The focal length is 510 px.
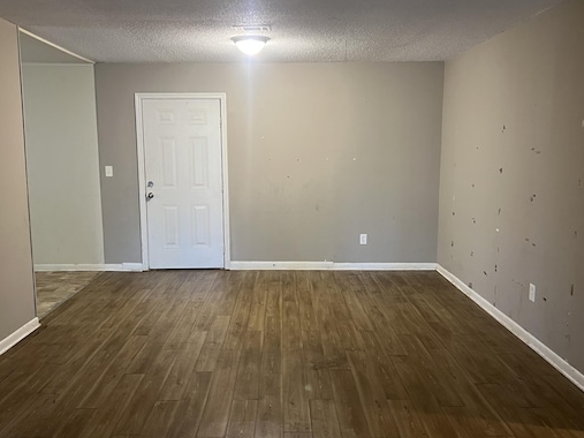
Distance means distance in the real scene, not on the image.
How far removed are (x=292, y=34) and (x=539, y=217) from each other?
89.1 inches

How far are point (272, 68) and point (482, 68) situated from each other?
7.10ft

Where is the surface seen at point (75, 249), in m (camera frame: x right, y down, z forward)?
(-2.44, 0.34, 5.69)

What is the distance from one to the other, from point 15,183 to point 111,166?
1950 mm

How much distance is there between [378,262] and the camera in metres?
5.83

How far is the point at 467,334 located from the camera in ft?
12.6

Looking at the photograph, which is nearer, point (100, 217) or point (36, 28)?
point (36, 28)

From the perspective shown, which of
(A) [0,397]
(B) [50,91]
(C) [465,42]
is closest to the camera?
(A) [0,397]

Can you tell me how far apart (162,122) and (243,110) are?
89 centimetres

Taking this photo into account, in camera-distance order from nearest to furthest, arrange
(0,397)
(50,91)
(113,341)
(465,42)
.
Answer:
(0,397) < (113,341) < (465,42) < (50,91)

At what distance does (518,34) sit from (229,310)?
3141 millimetres

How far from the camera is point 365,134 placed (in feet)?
18.4

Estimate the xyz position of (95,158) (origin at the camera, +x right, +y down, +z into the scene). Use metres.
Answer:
(-2.17, -0.66, 5.56)

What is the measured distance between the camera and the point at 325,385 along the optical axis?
9.98 ft

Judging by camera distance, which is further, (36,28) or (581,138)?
(36,28)

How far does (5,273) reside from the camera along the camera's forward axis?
3.52 m

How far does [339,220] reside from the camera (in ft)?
18.9

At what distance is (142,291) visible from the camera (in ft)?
16.4

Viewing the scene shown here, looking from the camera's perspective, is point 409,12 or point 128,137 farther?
point 128,137

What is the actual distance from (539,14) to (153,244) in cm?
430

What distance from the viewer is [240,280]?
5.37 meters

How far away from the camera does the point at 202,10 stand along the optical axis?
3.26 m

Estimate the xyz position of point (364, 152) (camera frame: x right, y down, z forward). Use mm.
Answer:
(798, -731, 5642)
